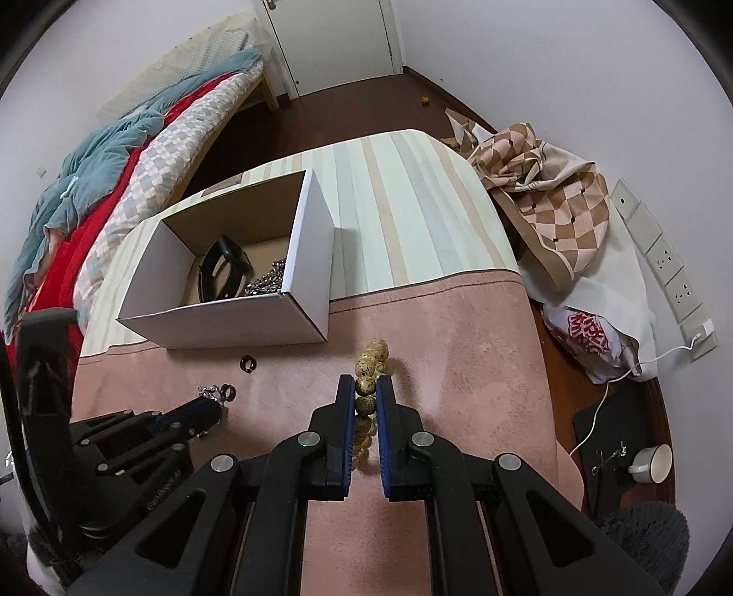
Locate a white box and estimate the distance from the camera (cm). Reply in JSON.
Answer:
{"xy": [229, 326], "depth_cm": 17.8}

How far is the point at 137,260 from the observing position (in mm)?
322

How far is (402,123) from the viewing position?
1.173 meters

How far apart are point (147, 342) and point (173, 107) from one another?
170.1 cm

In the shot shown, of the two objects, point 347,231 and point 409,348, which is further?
point 347,231

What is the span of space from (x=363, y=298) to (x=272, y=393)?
0.098m

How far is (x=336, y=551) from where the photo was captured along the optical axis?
13.2 centimetres

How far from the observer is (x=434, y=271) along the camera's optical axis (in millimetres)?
214

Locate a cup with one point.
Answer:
(651, 463)

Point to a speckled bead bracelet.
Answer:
[374, 355]

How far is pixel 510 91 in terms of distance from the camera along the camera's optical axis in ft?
2.221

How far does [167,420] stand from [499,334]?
0.231m

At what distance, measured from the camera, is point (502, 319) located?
0.186 meters

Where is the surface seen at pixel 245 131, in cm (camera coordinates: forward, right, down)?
(154.4, -83.3, -125.2)

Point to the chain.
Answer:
[209, 392]

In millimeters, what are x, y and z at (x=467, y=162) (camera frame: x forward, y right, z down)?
(277, 117, -170)

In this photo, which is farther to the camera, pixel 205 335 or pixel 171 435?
pixel 205 335

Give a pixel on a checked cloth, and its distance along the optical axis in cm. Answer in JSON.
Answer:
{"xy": [541, 184], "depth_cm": 49.8}

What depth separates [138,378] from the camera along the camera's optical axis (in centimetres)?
22.1

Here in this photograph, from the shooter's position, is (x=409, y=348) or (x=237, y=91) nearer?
(x=409, y=348)

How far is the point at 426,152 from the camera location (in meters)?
0.288

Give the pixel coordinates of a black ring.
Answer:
(248, 363)

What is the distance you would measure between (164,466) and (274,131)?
1829 millimetres
